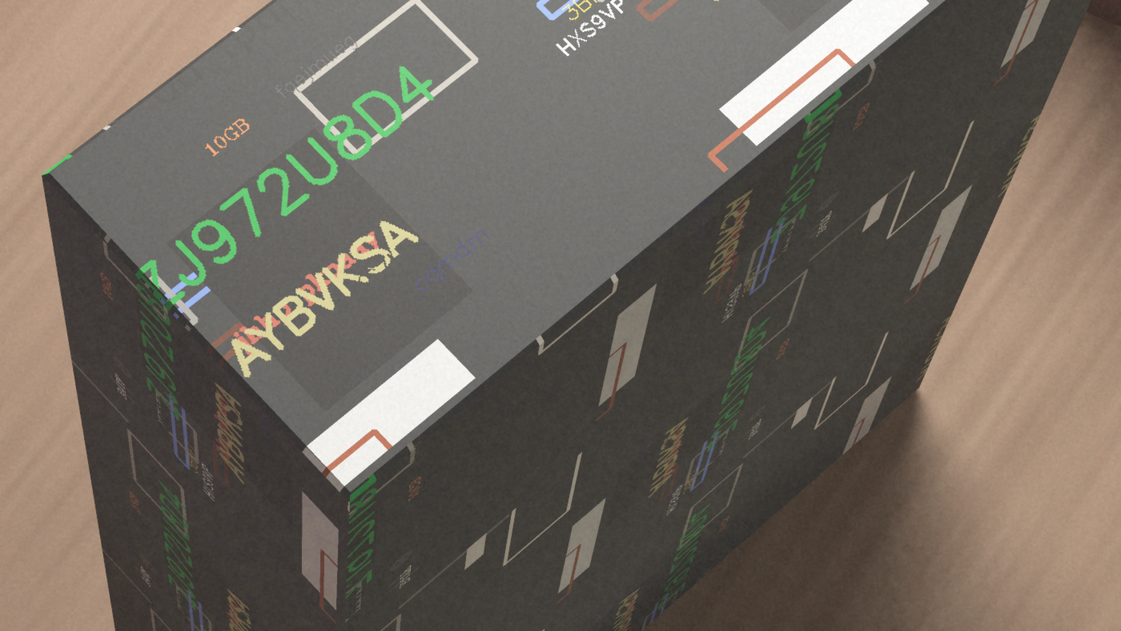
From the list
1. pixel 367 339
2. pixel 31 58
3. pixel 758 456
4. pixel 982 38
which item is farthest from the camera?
pixel 31 58

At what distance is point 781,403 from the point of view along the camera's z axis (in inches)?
23.27

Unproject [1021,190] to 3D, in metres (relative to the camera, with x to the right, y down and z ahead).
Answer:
(0.096, -0.026, 0.701)

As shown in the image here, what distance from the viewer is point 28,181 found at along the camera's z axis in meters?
0.686

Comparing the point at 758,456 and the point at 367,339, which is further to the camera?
the point at 758,456

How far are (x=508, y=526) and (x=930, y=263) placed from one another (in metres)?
0.120

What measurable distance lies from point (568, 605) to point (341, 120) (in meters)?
0.155

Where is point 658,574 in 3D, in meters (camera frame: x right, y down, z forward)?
(0.018, 0.048, 0.626)

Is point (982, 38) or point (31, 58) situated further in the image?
point (31, 58)

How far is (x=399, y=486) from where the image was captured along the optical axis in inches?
17.58

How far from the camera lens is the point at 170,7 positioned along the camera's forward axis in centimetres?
70.4

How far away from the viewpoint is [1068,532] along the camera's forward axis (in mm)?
672

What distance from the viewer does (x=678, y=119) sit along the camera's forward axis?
0.459 m

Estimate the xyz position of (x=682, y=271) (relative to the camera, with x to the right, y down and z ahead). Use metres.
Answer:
(0.017, -0.006, 0.471)

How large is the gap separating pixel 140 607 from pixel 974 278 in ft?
0.642

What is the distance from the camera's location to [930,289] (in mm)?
613

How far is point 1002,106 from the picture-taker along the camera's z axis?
1.780 feet

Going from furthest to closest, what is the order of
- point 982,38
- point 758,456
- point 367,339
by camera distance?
point 758,456 > point 982,38 > point 367,339

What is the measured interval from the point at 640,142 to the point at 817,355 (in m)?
0.133

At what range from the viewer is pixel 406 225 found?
450 millimetres

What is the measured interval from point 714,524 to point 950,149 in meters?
0.117
